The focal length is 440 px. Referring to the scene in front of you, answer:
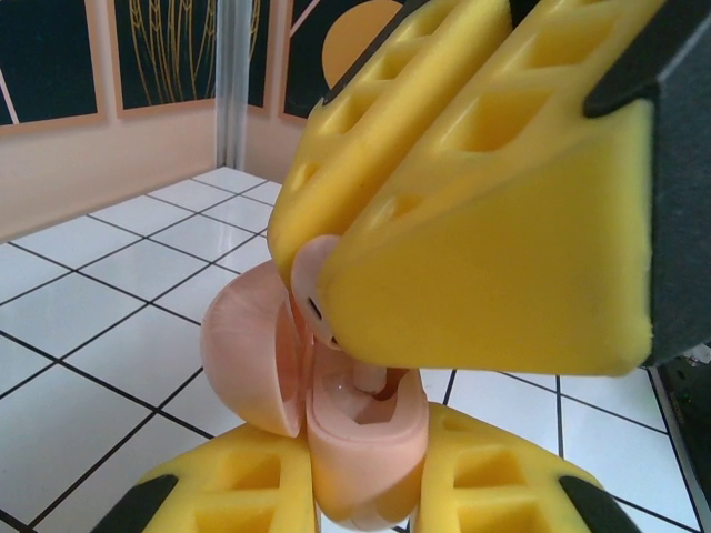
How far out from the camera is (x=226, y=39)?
0.758 metres

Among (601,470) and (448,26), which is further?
(601,470)

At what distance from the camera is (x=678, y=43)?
1.53 inches

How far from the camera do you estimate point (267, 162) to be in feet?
2.818

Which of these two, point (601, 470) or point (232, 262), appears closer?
point (601, 470)

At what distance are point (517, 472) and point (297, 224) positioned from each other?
0.050 meters

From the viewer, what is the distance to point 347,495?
2.64 inches

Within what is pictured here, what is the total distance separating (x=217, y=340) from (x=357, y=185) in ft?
0.108

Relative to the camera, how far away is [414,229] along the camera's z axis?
47 mm

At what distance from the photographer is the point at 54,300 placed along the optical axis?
1.368ft

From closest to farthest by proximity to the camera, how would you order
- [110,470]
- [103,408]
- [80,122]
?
[110,470] < [103,408] < [80,122]

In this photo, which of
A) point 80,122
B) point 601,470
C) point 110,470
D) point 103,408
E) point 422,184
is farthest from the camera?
point 80,122

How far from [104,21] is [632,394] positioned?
757 millimetres

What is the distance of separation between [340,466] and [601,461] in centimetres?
38.4

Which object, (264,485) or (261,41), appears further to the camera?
(261,41)

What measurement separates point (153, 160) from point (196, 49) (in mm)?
197

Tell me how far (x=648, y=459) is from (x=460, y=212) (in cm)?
43.9

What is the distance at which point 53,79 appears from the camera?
0.521 meters

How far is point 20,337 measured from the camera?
14.53 inches

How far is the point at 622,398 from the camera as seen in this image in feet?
1.423

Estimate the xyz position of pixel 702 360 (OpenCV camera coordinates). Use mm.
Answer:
(400, 105, 498)

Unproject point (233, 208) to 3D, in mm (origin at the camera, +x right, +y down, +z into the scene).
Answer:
(-182, -92, 668)

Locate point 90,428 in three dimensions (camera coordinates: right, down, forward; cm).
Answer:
(-18.6, 11.3, 30.8)
